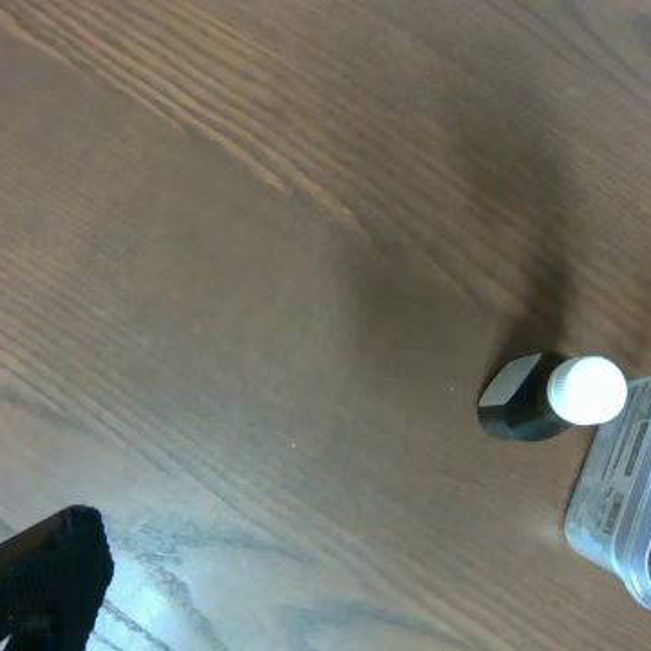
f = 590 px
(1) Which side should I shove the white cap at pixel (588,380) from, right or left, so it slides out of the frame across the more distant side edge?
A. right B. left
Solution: A.
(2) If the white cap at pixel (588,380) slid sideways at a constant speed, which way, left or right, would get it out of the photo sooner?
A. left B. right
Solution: B.
